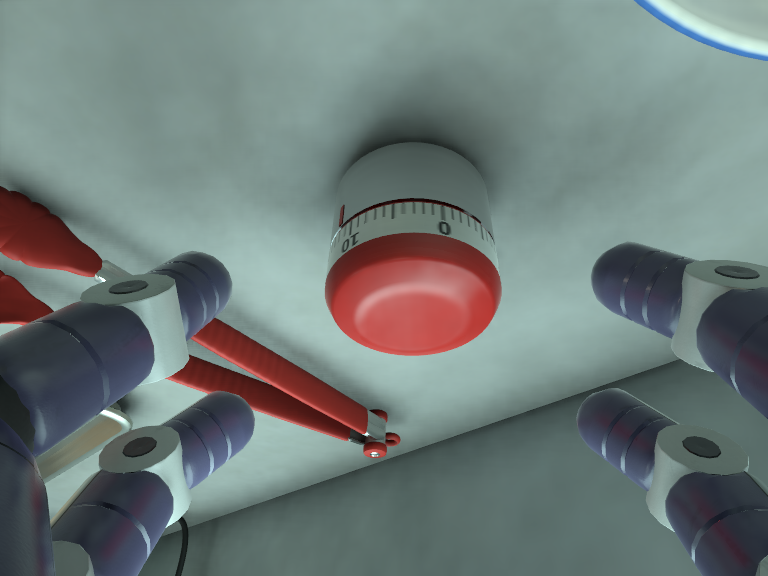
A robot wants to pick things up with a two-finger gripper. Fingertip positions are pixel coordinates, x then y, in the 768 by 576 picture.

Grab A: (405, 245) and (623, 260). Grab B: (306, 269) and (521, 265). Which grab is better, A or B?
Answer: B

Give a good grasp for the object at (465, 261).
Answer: [[300, 250], [526, 246]]

